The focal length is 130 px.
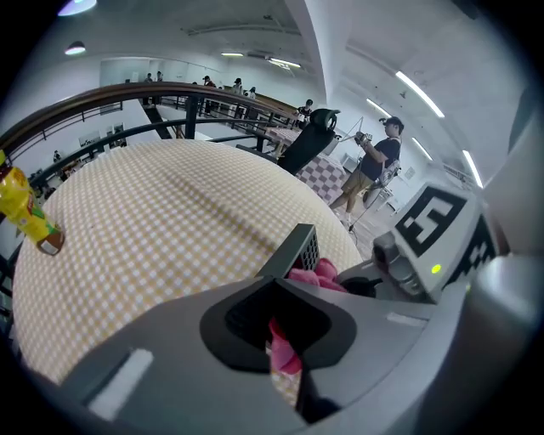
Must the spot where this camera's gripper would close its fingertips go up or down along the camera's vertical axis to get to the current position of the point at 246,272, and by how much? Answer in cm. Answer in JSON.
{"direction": "down", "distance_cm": 6.0}

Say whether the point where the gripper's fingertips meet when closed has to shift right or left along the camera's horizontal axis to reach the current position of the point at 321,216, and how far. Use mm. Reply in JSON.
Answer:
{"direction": "right", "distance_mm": 174}

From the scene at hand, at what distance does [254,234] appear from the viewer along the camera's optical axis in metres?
0.306

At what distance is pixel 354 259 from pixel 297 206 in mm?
267

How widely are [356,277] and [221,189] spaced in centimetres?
37.4

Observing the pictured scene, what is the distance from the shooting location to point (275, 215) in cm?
37.2

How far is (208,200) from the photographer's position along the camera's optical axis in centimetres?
32.1

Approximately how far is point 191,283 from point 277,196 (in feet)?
1.134

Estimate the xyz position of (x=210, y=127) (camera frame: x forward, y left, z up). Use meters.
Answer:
(3.230, 1.902, 2.679)

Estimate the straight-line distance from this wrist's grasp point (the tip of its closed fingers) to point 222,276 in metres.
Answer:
0.163

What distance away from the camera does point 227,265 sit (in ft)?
0.780

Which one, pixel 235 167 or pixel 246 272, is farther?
pixel 235 167

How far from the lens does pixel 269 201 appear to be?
1.316 feet

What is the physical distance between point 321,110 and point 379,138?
6.745 metres

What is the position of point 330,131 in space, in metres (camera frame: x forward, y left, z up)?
(0.711, -0.376, 0.555)

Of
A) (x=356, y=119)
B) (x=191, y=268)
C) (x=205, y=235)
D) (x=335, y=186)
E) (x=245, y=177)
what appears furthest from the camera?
(x=356, y=119)

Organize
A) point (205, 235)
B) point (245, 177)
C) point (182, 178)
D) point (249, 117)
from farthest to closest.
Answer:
point (249, 117), point (245, 177), point (182, 178), point (205, 235)

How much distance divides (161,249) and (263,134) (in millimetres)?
1231

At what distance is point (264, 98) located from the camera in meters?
5.056

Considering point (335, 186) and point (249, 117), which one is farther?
point (249, 117)

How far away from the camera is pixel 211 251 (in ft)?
0.801

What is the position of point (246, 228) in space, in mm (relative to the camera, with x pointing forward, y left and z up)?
(309, 64, -31)

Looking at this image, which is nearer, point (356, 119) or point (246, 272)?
point (246, 272)

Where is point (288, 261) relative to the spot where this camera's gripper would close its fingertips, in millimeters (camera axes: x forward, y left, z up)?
(21, -9, 5)

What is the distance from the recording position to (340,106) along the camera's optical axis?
447.3 centimetres

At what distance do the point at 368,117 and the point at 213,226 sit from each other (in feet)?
25.096

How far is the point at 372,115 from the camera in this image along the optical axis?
162.90 inches
